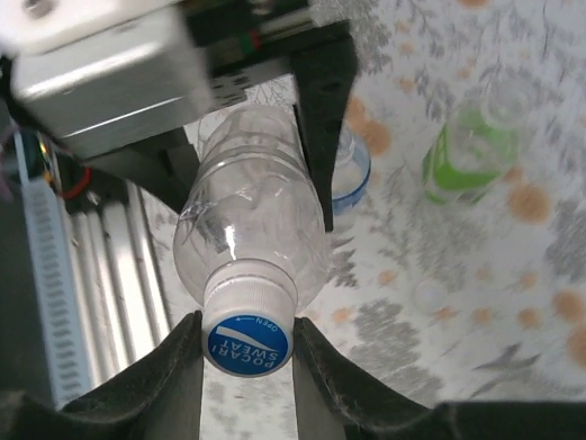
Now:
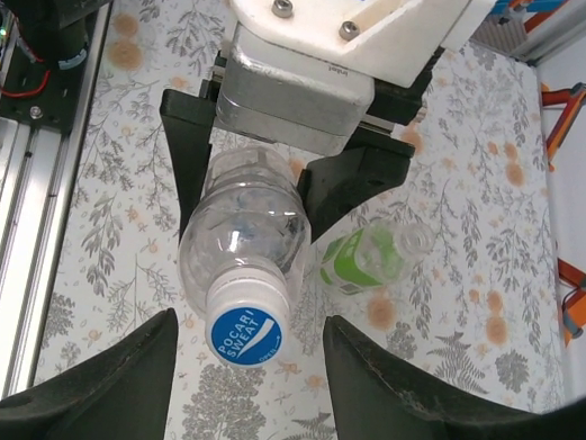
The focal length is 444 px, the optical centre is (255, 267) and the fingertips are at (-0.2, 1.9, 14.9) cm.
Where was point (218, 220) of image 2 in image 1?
[188, 229]
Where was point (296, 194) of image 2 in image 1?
[285, 142]
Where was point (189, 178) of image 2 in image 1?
[171, 196]
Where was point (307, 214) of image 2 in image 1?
[305, 157]
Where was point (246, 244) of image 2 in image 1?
[223, 239]
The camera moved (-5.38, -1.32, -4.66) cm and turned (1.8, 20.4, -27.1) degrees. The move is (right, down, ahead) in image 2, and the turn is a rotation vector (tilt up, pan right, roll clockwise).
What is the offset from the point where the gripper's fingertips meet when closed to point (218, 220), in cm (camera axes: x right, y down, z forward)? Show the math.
Match in image 1: (188, 229)
Lens distortion: small
Corrected for the turn = (188, 229) rotated by (-1.8, -20.4, 27.1) degrees = (42, 170)
Shift in x = 42 − 218 = -176 px
Pixels from centre = 42 − 255 = -213 px
Depth = (focal length × move right − pixels from centre × move ahead) ÷ shift = (444 × (-5.38) − (-213) × (-4.66)) ÷ (-176) = (-2388.72 − 992.58) ÷ (-176) = -3381.3 ÷ (-176) = 19.2 cm
Right of the camera = (x − centre x) × depth ÷ focal length = (218 − 255) × 19.2 ÷ 444 = -1.6 cm
Down from the camera = (y − centre y) × depth ÷ focal length = (220 − 267) × 19.2 ÷ 444 = -2.0 cm
From the fingertips = (right, down, depth) − fingertips = (-1.6, -2.0, 19.2) − (-0.2, 1.9, 14.9) = (-1.4, -3.9, 4.3) cm
Between the fingers? no
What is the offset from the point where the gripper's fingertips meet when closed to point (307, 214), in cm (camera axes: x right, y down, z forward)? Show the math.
Match in image 1: (305, 157)
Lens distortion: small
Corrected for the turn = (305, 157) rotated by (-1.8, -20.4, 27.1) degrees = (193, 169)
Shift in x = 193 − 307 = -114 px
Pixels from centre = 193 − 255 = -62 px
Depth = (focal length × move right − pixels from centre × move ahead) ÷ shift = (444 × (-5.38) − (-62) × (-4.66)) ÷ (-114) = (-2388.72 − 288.92) ÷ (-114) = -2677.64 ÷ (-114) = 23.5 cm
Right of the camera = (x − centre x) × depth ÷ focal length = (307 − 255) × 23.5 ÷ 444 = 2.8 cm
Down from the camera = (y − centre y) × depth ÷ focal length = (214 − 267) × 23.5 ÷ 444 = -2.8 cm
From the fingertips = (right, down, depth) − fingertips = (2.8, -2.8, 23.5) − (-0.2, 1.9, 14.9) = (3.0, -4.7, 8.6) cm
Between the fingers? no
